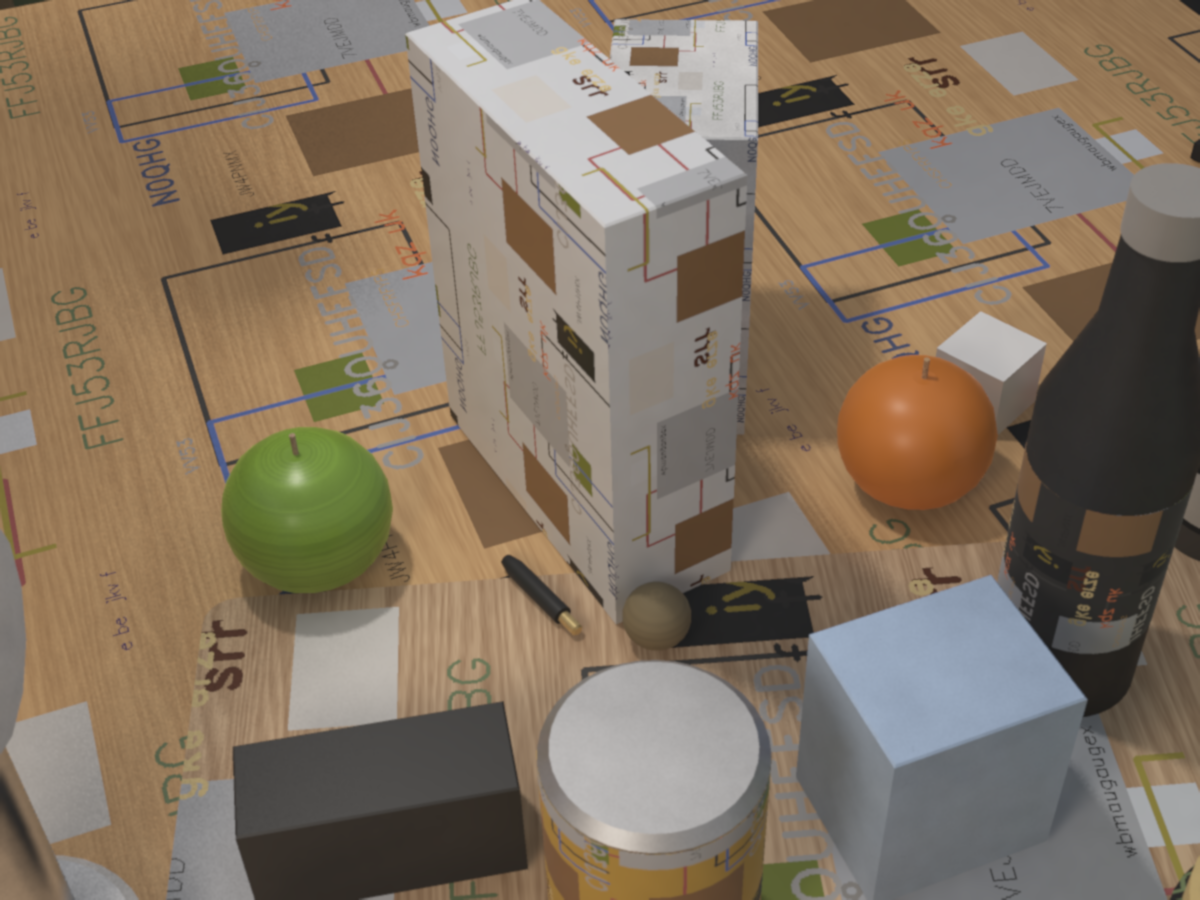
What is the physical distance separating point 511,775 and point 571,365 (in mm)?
156

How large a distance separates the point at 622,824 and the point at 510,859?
0.121 metres

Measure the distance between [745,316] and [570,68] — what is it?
153 millimetres

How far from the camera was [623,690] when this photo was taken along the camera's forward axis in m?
0.531

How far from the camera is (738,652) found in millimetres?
682

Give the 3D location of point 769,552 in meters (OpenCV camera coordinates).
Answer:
(0.075, 0.045, 0.724)

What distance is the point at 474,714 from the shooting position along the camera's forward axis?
59.7 centimetres

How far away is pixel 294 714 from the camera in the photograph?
2.181ft

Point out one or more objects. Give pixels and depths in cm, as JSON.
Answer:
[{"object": "bottle", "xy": [1114, 449], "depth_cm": 55.8}]

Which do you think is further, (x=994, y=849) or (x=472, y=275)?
(x=472, y=275)

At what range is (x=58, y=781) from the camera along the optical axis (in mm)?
645

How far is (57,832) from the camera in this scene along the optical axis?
0.627m

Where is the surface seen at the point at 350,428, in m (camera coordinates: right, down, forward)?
(-0.120, -0.010, 0.790)

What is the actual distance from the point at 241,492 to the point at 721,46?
0.928 feet

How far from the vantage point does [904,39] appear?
1.043m

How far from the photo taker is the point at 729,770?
1.663ft

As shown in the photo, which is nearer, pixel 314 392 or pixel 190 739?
pixel 190 739
